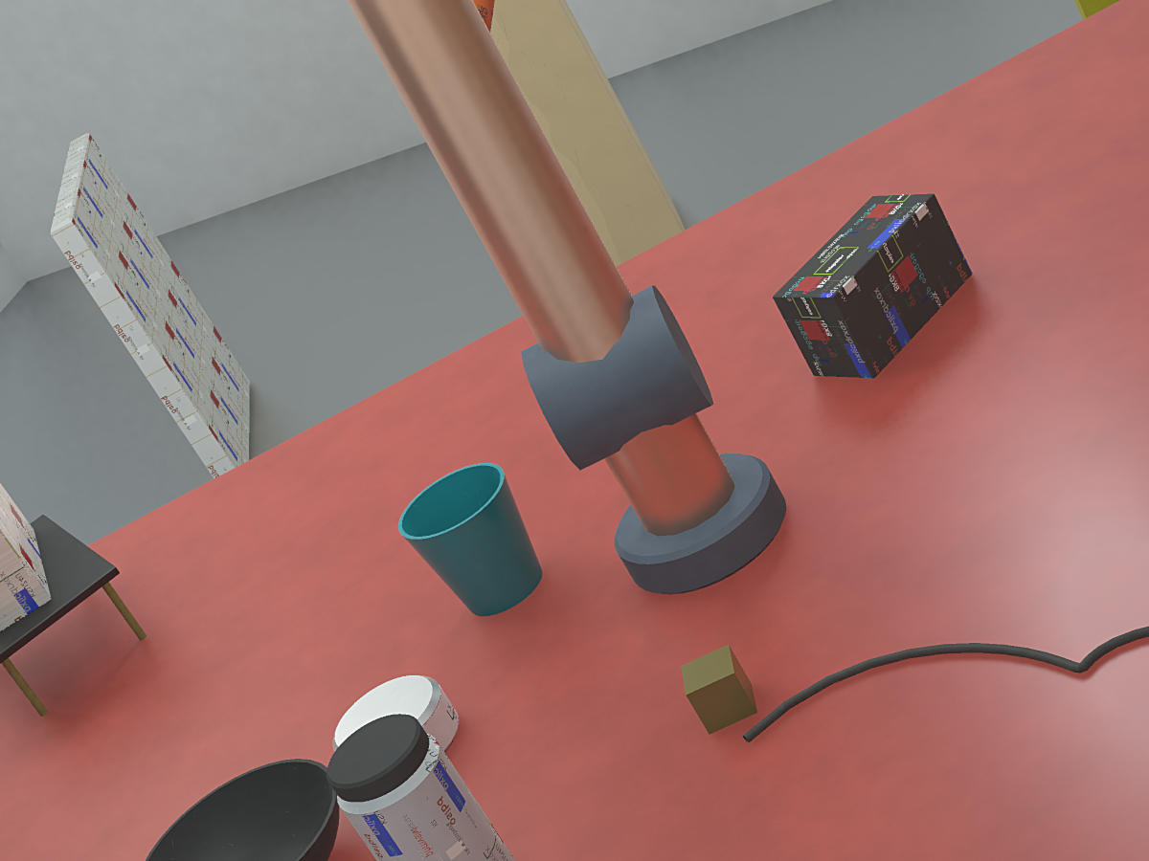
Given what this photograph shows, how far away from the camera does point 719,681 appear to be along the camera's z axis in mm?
1540

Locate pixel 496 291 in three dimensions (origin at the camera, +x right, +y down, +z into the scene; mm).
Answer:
(-142, -254, 4511)

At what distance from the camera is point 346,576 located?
78.32 inches

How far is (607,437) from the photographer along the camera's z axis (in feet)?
5.465

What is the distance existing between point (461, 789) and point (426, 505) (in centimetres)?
38.6

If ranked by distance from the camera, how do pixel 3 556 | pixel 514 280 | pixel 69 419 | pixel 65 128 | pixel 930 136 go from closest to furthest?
pixel 514 280 < pixel 3 556 < pixel 930 136 < pixel 69 419 < pixel 65 128

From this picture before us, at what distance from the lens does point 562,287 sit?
1.633m

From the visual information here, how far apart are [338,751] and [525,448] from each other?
0.565 m

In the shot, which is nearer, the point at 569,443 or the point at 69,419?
the point at 569,443

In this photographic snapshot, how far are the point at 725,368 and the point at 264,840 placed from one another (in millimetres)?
544

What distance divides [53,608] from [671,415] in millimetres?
625

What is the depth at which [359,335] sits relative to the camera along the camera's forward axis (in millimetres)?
4657

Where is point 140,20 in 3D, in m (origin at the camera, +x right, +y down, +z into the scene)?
(-0.958, -0.905, 5.455)

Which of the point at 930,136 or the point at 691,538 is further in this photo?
the point at 930,136

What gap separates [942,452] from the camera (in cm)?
170.3

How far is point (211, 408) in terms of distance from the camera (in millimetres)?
4330

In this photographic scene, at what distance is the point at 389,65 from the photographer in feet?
5.232
